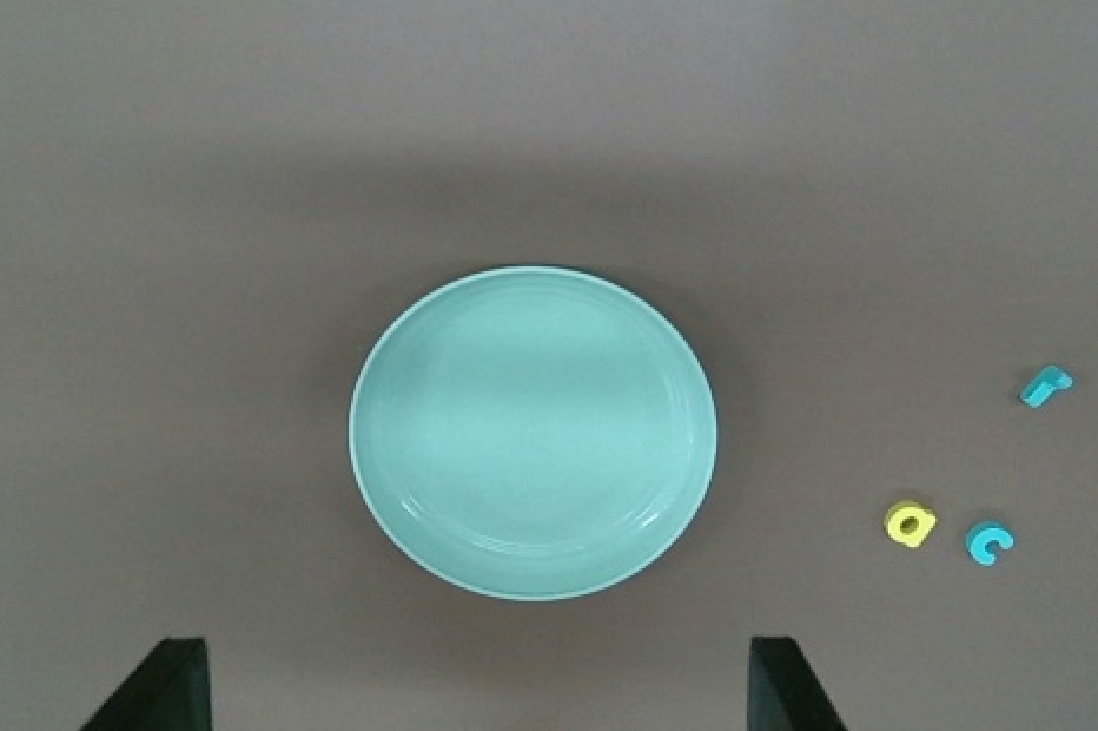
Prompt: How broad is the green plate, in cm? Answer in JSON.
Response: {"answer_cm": 19.7}

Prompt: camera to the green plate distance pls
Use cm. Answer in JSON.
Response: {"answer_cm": 51.2}

